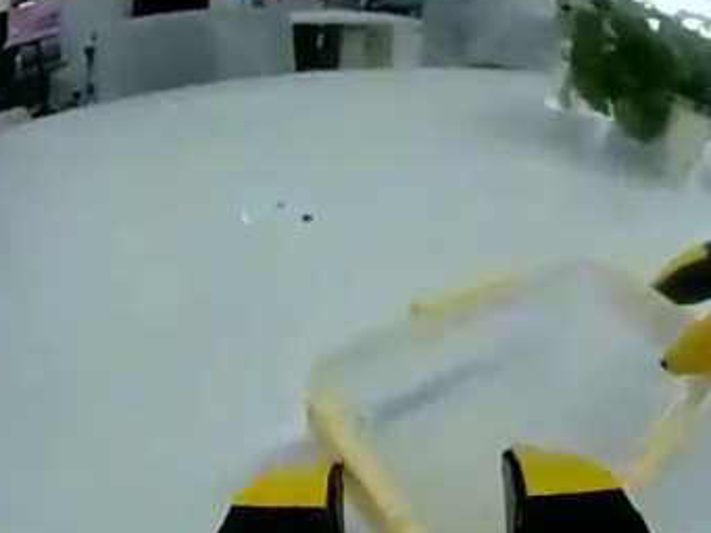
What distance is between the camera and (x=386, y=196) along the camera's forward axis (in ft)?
1.38

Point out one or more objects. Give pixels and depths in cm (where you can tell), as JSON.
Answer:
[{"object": "white round table", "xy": [99, 275], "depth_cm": 30.7}, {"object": "yellow latch", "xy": [370, 481]}, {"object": "potted plant", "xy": [645, 65], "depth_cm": 48.7}, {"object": "clear plastic food container", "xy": [505, 390]}]

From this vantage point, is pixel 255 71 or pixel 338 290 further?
pixel 255 71

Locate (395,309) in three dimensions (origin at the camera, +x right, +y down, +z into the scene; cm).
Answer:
(2.6, 2.8, 28.9)

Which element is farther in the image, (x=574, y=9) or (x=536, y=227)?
(x=574, y=9)

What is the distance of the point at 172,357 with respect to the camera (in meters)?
0.25

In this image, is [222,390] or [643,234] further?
[643,234]

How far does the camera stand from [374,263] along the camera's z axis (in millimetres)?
332

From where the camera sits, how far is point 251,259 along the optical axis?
13.03 inches

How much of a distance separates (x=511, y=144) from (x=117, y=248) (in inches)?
20.19

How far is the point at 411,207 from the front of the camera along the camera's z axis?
408mm

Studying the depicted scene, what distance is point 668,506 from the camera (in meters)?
0.16

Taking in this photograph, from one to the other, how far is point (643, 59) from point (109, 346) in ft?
2.30

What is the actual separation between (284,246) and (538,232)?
22.7 cm

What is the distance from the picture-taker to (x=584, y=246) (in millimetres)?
363

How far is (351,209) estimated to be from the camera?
400 mm

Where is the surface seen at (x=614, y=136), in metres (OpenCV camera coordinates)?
(0.466, -0.241, 0.687)

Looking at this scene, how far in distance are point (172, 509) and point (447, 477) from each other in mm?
127
